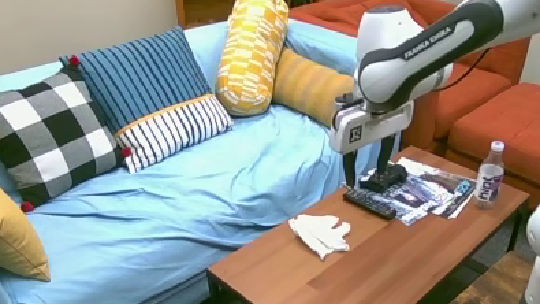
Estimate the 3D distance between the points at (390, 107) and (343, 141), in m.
0.159
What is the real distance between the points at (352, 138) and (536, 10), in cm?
40.1
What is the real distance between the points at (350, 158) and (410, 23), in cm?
27.3
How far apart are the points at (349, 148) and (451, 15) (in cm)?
34.0
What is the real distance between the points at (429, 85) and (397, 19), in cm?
12.5
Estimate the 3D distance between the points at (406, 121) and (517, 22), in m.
0.396
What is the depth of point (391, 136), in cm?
111.0
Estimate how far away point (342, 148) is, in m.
1.014
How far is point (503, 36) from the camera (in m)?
0.741
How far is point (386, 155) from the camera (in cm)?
112.9
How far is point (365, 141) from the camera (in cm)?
105.0
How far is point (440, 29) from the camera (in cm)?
76.3
